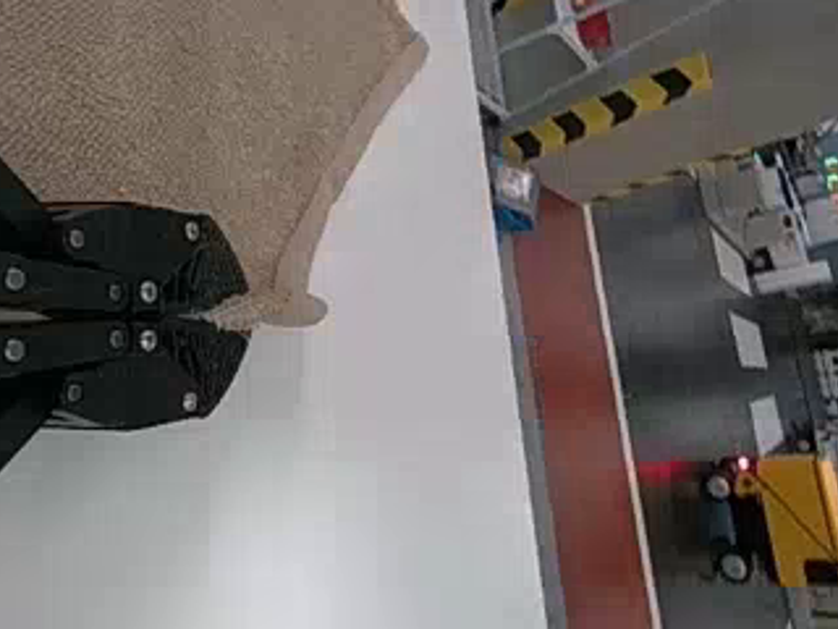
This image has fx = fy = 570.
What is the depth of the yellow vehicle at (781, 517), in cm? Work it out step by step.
True size ≈ 74.4 cm
Edges: (781, 457), (781, 583)
Apparent size = 583 − 457 = 126 px
Distance = focal length × true size / apparent size = 570 × 74.4 / 126 = 336.6 cm
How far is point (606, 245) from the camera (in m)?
3.323
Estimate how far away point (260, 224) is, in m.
0.259
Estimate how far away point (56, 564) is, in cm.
17.0
